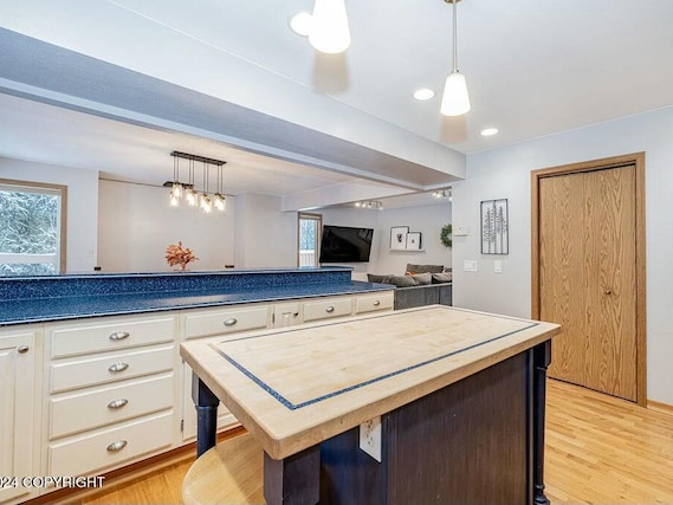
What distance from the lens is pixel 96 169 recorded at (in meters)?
4.70

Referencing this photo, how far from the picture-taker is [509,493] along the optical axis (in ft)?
4.38

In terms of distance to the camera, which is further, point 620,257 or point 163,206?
point 163,206

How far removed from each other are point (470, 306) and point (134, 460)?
3.23 m

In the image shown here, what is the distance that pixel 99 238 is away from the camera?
17.6ft

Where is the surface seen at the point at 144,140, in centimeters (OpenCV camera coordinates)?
(-191, -113, 345)

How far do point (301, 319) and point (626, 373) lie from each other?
2.76 m

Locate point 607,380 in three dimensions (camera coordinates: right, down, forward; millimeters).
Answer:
(2368, 1115, 2809)

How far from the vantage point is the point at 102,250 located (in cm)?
540

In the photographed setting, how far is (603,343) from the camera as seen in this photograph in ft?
9.29

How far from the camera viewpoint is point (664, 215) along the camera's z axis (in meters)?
2.50

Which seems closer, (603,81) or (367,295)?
(603,81)

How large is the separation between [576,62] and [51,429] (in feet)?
11.5

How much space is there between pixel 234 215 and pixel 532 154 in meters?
5.35

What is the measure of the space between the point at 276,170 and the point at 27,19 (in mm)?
3229

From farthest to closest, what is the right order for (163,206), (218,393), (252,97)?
(163,206) → (252,97) → (218,393)

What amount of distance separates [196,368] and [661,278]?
10.9 ft

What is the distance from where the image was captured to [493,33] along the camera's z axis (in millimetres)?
1712

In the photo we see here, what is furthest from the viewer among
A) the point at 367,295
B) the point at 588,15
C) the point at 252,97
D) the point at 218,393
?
the point at 367,295

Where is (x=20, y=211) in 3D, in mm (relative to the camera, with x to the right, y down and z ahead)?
(-4014, -528, 4453)

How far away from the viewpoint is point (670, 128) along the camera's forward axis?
2474 millimetres

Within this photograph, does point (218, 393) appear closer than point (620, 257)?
Yes

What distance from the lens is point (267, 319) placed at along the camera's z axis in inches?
97.4
